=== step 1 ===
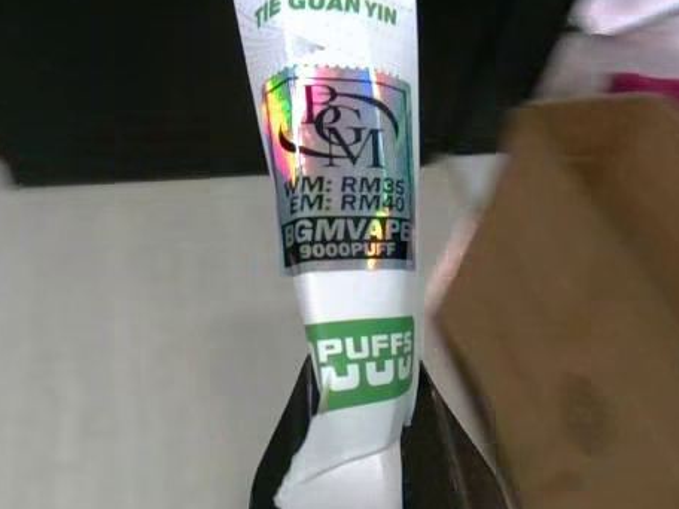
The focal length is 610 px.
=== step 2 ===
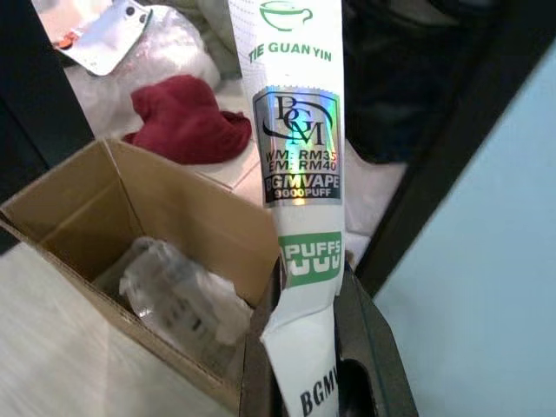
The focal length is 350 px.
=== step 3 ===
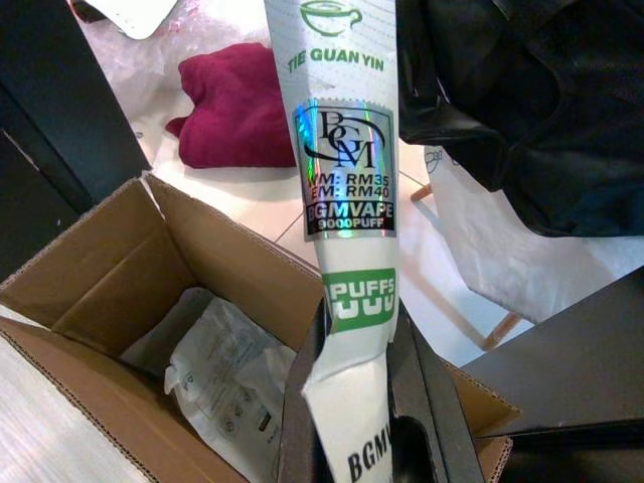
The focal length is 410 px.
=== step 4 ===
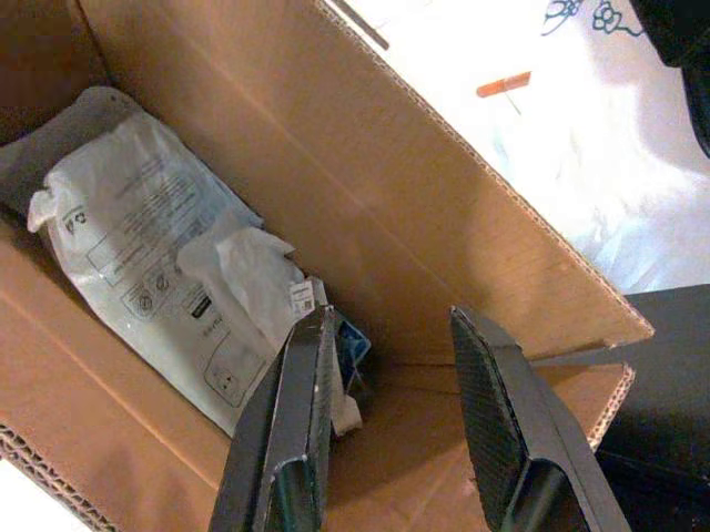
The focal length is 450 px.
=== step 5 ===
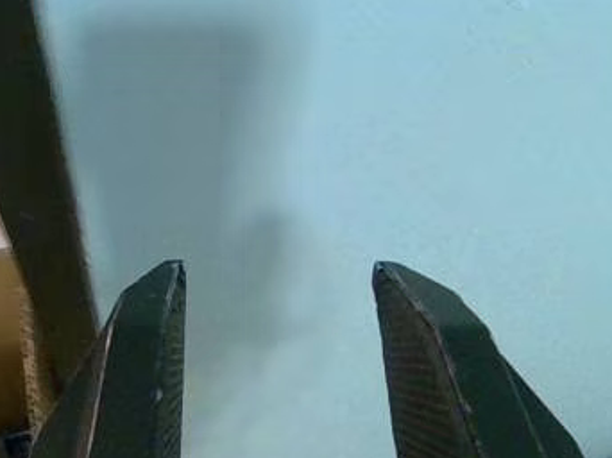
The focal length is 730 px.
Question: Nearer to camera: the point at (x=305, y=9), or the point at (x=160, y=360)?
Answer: point at (x=160, y=360)

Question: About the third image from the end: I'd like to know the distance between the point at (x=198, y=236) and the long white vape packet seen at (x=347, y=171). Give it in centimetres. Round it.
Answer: 41

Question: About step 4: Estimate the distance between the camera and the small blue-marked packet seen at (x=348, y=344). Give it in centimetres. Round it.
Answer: 45

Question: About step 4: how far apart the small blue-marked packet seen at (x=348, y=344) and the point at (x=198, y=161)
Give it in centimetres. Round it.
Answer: 22

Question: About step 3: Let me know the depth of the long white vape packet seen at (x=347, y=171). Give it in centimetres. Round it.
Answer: 7

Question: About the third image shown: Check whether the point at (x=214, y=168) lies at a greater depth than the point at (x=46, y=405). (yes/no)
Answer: Yes.

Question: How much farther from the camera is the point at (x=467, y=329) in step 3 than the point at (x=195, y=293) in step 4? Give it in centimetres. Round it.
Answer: 40

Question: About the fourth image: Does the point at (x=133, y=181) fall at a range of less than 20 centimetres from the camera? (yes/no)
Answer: No.

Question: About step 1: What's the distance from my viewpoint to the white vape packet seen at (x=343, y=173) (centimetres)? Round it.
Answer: 7

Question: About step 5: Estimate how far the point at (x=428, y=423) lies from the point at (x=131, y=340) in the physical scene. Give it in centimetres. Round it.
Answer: 4

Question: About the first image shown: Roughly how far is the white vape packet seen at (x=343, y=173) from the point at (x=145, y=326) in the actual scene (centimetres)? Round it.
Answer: 86

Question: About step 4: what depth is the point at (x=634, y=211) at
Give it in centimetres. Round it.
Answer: 38

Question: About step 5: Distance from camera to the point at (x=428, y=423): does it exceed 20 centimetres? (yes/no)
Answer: No.

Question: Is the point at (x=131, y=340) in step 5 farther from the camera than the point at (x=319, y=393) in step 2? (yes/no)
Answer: Yes.

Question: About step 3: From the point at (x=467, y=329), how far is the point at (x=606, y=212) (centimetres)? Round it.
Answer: 44

